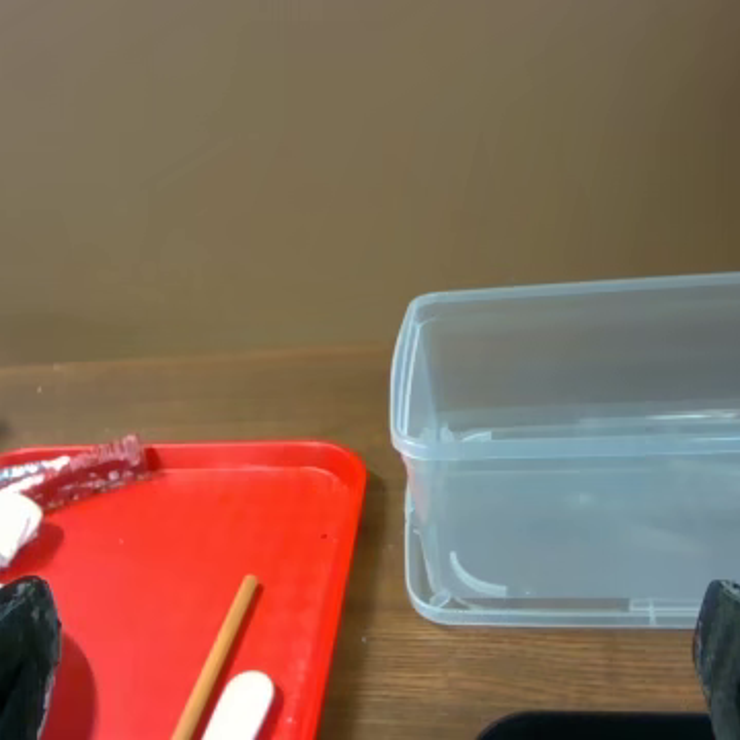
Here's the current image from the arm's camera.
sideways and up-down gripper shift to the wooden chopstick at (202,691): 7.8 cm left; 18.1 cm down
end effector to the wooden chopstick at (202,691) axial: 13.5 cm
